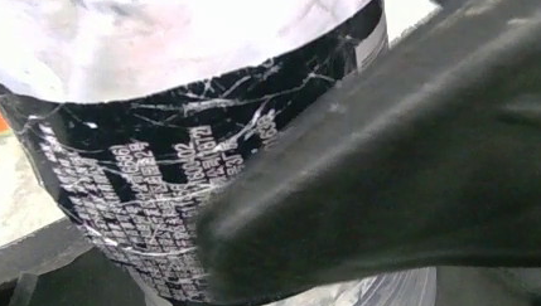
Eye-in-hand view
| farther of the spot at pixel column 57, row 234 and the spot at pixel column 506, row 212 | The spot at pixel column 57, row 234 |
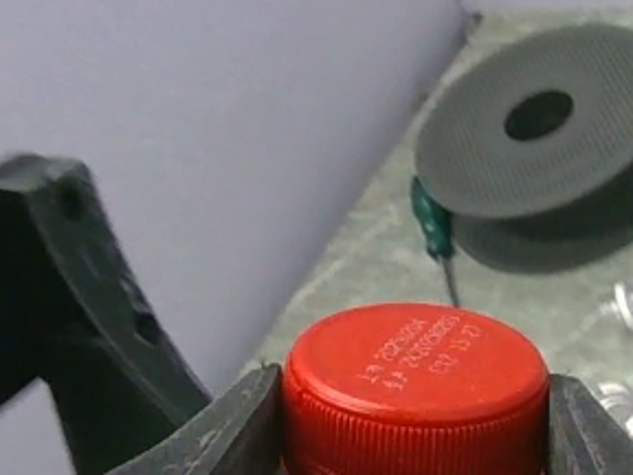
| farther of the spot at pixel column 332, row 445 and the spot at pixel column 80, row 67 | The spot at pixel column 80, row 67 |
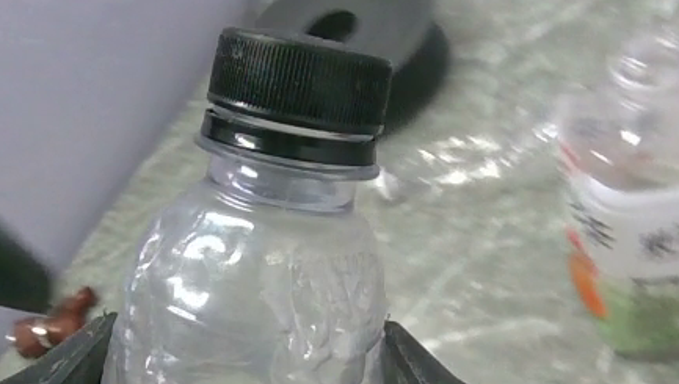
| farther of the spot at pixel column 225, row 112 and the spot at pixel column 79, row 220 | The spot at pixel column 79, row 220 |
